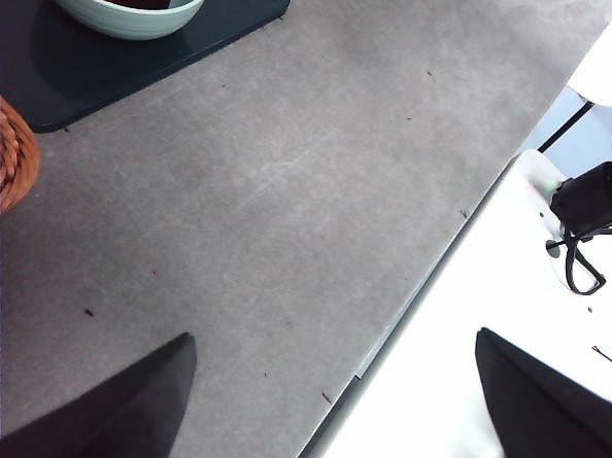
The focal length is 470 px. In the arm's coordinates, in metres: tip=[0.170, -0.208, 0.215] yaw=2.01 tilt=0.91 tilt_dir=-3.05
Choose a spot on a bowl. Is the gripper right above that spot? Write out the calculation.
Bowl: pixel (133, 14)
Where the gripper would land: (212, 418)
Offset right in the picture ≈ -0.087 m
Offset up in the picture ≈ 0.228 m
Picture right, in the arm's axes = (cos(yaw), sin(yaw)) = (cos(2.01), sin(2.01)) = (-0.425, 0.905)
Picture up, in the arm's axes = (-sin(yaw), cos(yaw)) = (-0.905, -0.425)
Move = offset right · picture right + offset up · picture up = -0.087 · (-0.425, 0.905) + 0.228 · (-0.905, -0.425) = (-0.169, -0.176) m
Target = tip + move = (0.170, -0.208) + (-0.169, -0.176) = (0.001, -0.384) m
Length of the move = √((-0.169)² + (-0.176)²) = 0.244 m
Lined up (within 0.02 m)? 0.244 ≥ 0.02, so no
